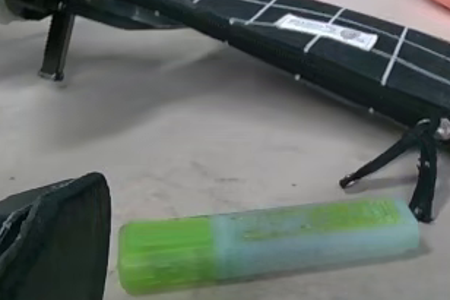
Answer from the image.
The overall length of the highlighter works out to 4 inches.
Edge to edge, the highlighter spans 1 inch.
